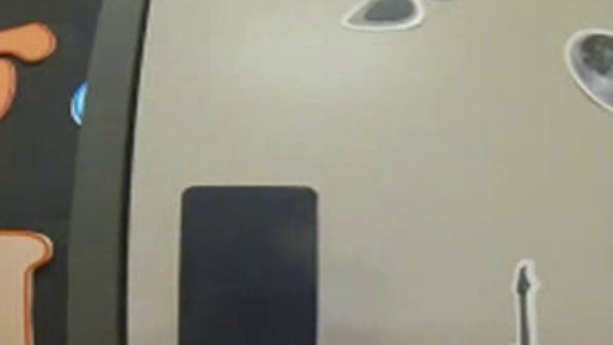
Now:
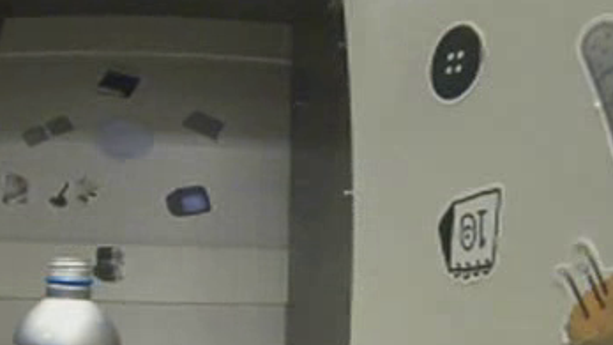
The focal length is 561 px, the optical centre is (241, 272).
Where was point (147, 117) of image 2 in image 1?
hidden
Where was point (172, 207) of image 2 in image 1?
hidden
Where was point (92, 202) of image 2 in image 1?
hidden
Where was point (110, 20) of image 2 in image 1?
hidden
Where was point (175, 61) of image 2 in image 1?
hidden
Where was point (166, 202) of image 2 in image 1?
hidden
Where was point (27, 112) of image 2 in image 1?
hidden
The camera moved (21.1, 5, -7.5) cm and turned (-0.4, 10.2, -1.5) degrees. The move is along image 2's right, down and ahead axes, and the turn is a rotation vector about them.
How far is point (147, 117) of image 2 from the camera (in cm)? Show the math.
Same point in image 1: hidden, so can't triangulate
Depth by eye: about 63.6 cm
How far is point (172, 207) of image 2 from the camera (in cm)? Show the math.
Same point in image 1: hidden, so can't triangulate
Depth by eye: about 63.5 cm
